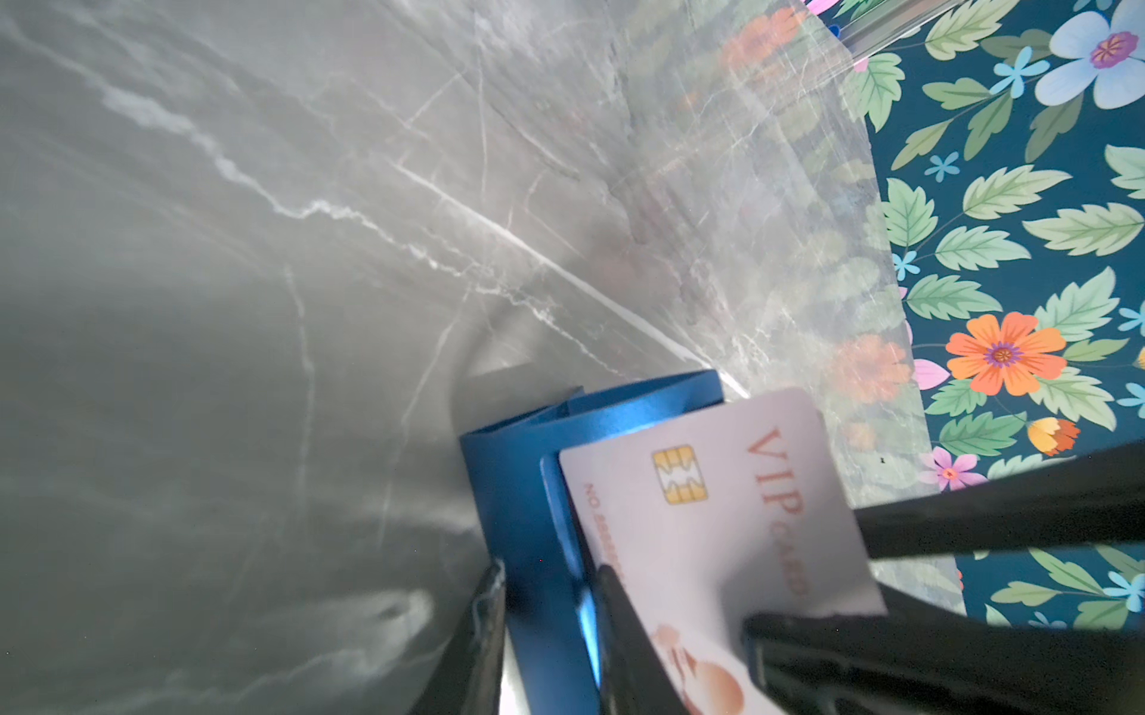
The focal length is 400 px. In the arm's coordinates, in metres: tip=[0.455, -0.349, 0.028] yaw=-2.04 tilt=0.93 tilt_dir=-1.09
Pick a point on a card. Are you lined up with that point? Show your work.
Card: pixel (713, 526)
Spot straight below the gripper: (557, 584)
Offset right in the image ≈ 0.008 m
Offset up in the image ≈ 0.016 m
Image right, in the arm's axes = (cos(yaw), sin(yaw)) = (cos(-2.04), sin(-2.04)) = (-0.452, -0.892)
Image up, in the arm's axes = (-sin(yaw), cos(yaw)) = (0.892, -0.452)
Move = offset right · image right + offset up · image up = 0.008 · (-0.452, -0.892) + 0.016 · (0.892, -0.452) = (0.011, -0.014) m
Target = tip + move = (0.455, -0.349) + (0.011, -0.014) = (0.466, -0.363) m
Length of the move = √(0.011² + (-0.014)²) = 0.018 m
Lined up (within 0.02 m)? 0.018 < 0.02, so yes
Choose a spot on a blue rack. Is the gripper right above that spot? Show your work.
Blue rack: pixel (514, 495)
Spot straight below the gripper: (557, 584)
Offset right in the image ≈ -0.016 m
Offset up in the image ≈ 0.021 m
Image right, in the arm's axes = (cos(yaw), sin(yaw)) = (cos(-2.04), sin(-2.04)) = (-0.452, -0.892)
Image up, in the arm's axes = (-sin(yaw), cos(yaw)) = (0.892, -0.452)
Move = offset right · image right + offset up · image up = -0.016 · (-0.452, -0.892) + 0.021 · (0.892, -0.452) = (0.026, 0.005) m
Target = tip + move = (0.455, -0.349) + (0.026, 0.005) = (0.481, -0.344) m
Length of the move = √(0.026² + 0.005²) = 0.026 m
Lined up (within 0.02 m)? 0.026 ≥ 0.02, so no
